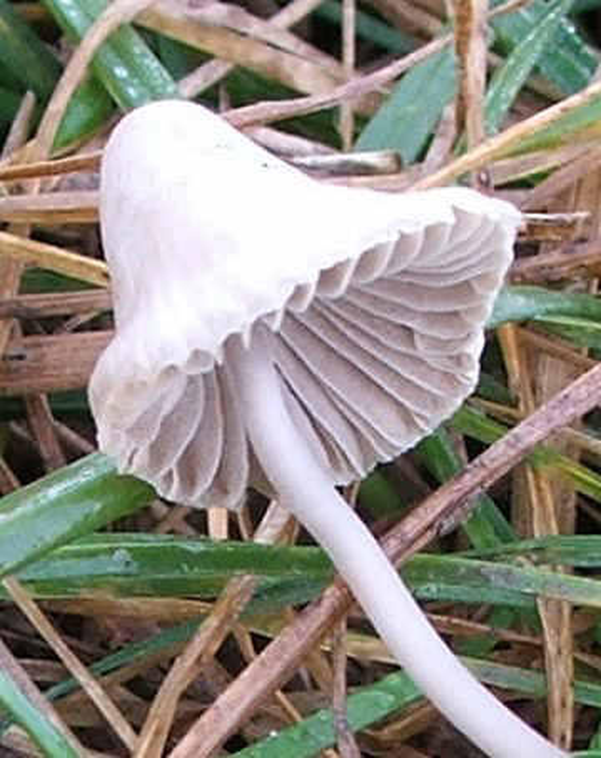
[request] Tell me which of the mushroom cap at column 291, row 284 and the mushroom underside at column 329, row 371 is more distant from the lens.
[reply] The mushroom underside lies farther out.
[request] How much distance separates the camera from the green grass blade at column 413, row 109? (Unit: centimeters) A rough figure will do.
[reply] Its depth is about 20 cm.
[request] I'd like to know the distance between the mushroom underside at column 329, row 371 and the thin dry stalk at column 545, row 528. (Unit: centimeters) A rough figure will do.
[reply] It comes to 2 cm.
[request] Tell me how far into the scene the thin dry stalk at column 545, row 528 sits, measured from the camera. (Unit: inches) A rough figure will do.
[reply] Its depth is about 7 in.
